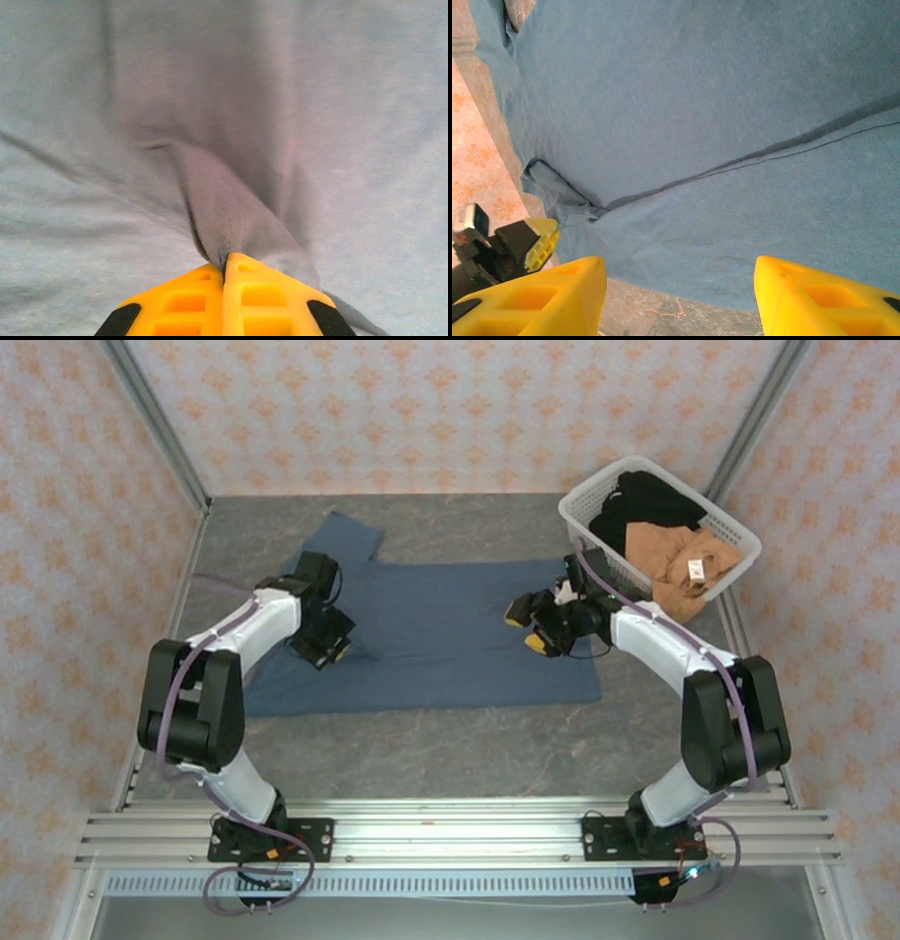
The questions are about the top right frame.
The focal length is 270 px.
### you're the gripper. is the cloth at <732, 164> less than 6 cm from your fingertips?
No

